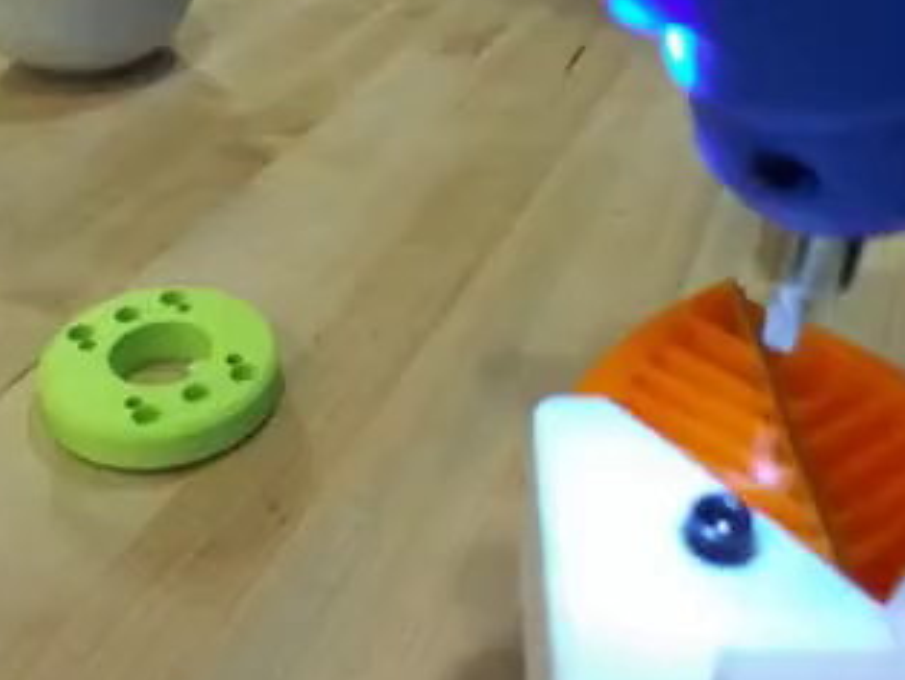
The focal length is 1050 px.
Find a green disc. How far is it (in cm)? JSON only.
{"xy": [157, 367], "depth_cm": 41.7}
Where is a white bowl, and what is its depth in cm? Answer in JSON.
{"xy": [67, 24], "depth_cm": 57.6}
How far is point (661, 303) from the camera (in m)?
0.48
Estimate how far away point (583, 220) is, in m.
0.53
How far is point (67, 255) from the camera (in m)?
0.48
